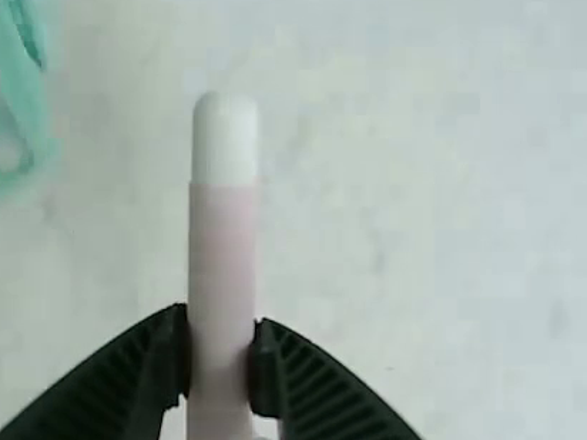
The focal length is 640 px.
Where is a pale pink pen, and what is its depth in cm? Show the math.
Pixel: (225, 217)
Edges: (189, 331), (254, 332)
Size in pixels = √((254 - 189)² + (332 - 331)²) = 65 px
Actual size ≈ 1.3 cm
Distance = focal length · actual size / size in pixels = 640 · 1.3 / 65 = 12.8 cm
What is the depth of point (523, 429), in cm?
23.7
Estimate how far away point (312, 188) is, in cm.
22.9
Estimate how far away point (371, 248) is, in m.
0.23
